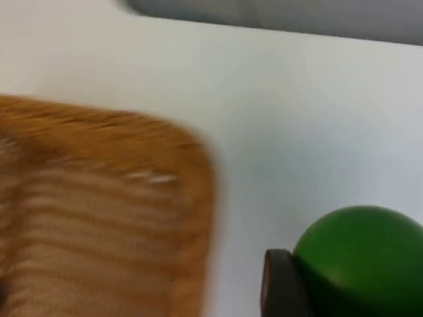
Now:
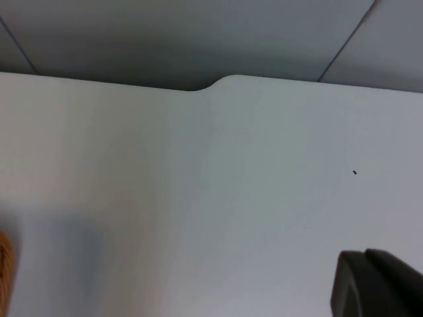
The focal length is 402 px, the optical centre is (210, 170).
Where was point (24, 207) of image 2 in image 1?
[267, 184]
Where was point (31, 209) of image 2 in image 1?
[275, 188]
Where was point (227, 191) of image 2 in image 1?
out of view
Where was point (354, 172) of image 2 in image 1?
out of view
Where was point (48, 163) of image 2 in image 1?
[297, 135]
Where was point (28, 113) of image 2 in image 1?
[276, 73]
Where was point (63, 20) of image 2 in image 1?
out of view
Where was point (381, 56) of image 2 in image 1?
out of view
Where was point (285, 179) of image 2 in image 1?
out of view
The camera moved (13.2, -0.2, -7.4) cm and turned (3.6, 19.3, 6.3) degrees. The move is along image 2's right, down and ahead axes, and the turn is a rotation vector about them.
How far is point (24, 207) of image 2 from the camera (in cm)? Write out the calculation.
In image 1: (267, 184)
Lens distortion: small
Corrected for the turn = (267, 184) rotated by (-3.6, -19.3, -6.3) degrees = (133, 211)
Parallax in x = 133 - 24 = 109 px
Pixels from centre = 133 - 210 = -77 px
Depth = (focal length * move right - pixels from centre * move ahead) / parallax = (402 * 13.2 - (-77) * (-7.4)) / 109 = (5306.4 - 569.8) / 109 = 4736.6 / 109 = 43.5 cm
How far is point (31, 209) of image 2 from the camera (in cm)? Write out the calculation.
In image 1: (275, 188)
Lens distortion: small
Corrected for the turn = (275, 188) rotated by (-3.6, -19.3, -6.3) degrees = (142, 214)
Parallax in x = 142 - 31 = 111 px
Pixels from centre = 142 - 210 = -68 px
Depth = (focal length * move right - pixels from centre * move ahead) / parallax = (402 * 13.2 - (-68) * (-7.4)) / 111 = (5306.4 - 503.2) / 111 = 4803.2 / 111 = 43.3 cm
